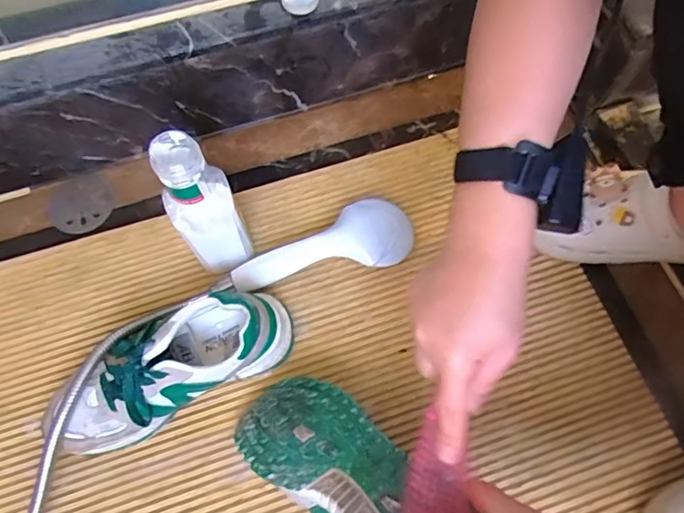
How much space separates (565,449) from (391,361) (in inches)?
7.50

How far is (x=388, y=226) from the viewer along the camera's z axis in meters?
0.58

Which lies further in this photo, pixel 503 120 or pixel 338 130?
pixel 338 130

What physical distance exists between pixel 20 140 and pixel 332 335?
397 millimetres

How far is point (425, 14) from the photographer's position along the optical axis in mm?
604

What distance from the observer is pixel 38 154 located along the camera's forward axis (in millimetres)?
591

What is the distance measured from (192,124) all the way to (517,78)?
1.397 feet

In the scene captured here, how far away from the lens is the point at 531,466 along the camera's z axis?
51.0cm

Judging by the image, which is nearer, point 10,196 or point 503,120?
point 503,120

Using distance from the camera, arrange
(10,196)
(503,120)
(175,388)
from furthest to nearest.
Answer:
(10,196)
(175,388)
(503,120)

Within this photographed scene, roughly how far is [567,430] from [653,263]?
20.8cm

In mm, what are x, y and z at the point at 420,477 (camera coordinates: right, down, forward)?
(57, 159, 376)

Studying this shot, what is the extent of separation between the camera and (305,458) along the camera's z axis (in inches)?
17.34

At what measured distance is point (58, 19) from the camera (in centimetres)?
50.8

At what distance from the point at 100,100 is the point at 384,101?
344 millimetres

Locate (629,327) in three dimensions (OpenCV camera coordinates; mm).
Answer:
(314, 77, 570)

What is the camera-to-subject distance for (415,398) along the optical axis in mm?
534

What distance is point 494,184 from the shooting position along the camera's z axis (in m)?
0.35

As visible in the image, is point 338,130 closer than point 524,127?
No

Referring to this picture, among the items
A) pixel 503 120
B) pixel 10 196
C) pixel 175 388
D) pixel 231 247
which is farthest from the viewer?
pixel 10 196

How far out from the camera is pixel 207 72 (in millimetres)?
574

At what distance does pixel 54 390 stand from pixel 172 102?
334 millimetres

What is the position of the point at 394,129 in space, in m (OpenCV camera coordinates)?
(0.069, -0.167, 0.683)
